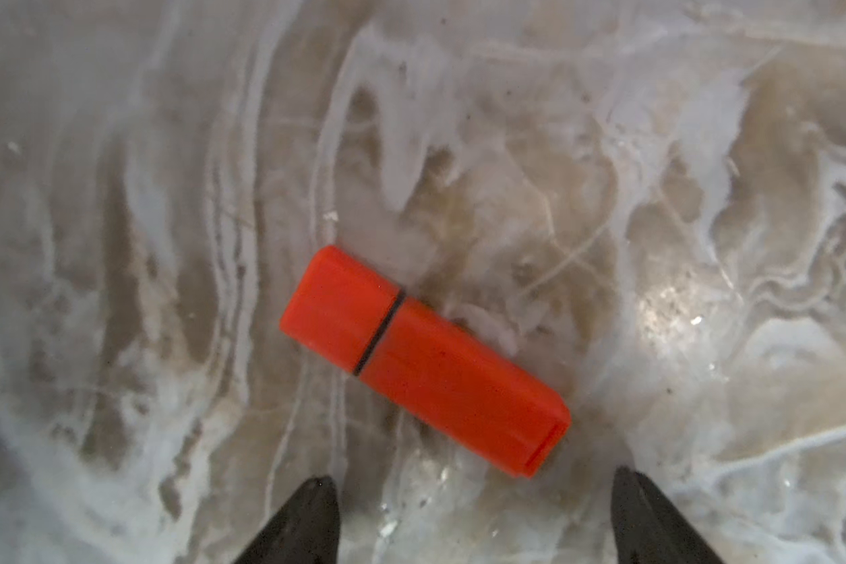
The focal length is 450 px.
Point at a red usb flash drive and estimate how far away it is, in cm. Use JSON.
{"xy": [351, 316], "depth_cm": 8.0}
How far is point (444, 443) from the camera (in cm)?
9.3
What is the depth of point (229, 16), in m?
0.08
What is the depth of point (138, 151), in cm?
8.4
